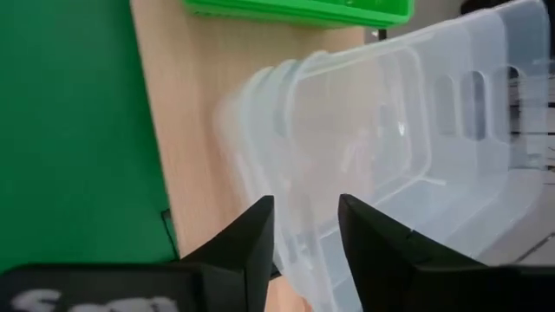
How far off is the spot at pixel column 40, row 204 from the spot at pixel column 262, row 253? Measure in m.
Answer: 0.301 m.
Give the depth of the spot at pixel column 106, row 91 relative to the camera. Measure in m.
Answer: 0.287 m.
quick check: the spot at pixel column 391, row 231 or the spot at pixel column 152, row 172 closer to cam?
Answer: The spot at pixel column 391, row 231.
